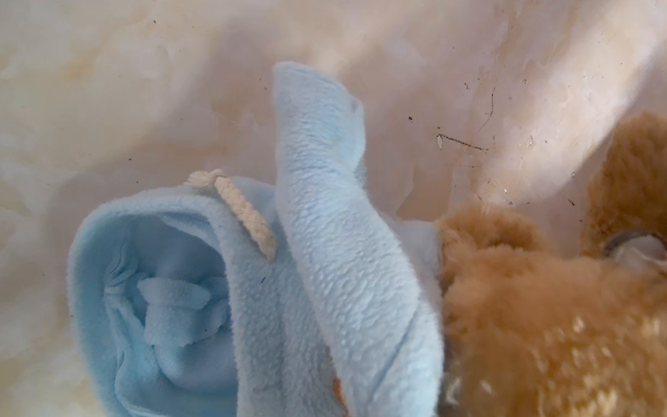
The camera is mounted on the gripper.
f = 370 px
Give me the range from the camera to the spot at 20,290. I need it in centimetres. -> approximately 17.0 cm
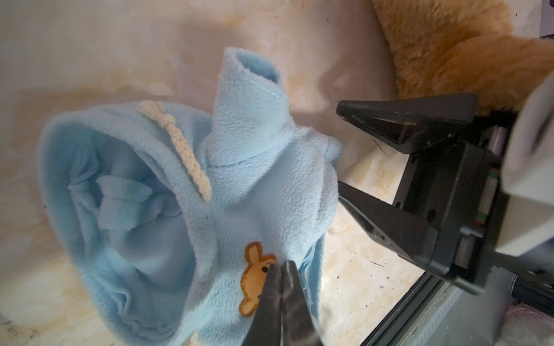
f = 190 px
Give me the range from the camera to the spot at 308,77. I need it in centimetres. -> approximately 16.4 cm
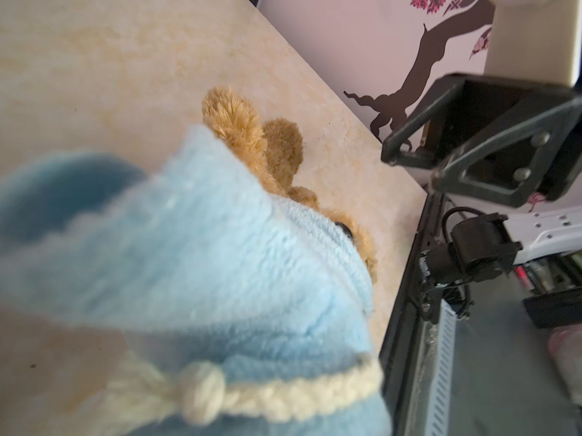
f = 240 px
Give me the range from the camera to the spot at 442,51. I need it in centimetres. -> approximately 53.9 cm
